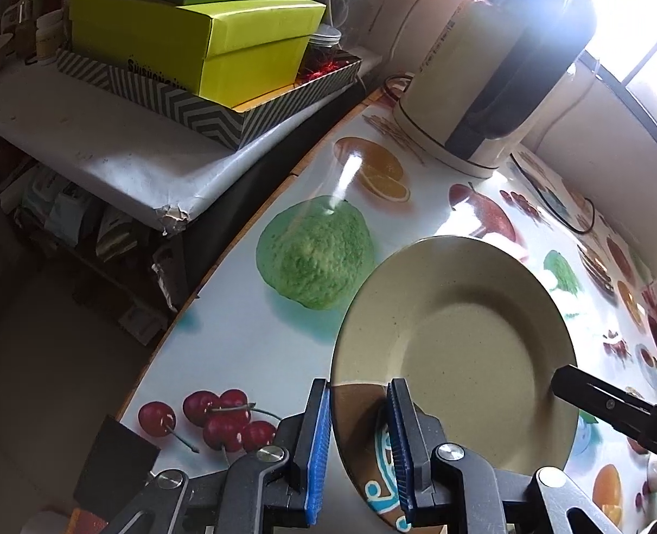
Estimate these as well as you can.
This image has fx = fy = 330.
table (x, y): (x=249, y=331)
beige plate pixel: (x=461, y=342)
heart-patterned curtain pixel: No heart-patterned curtain visible
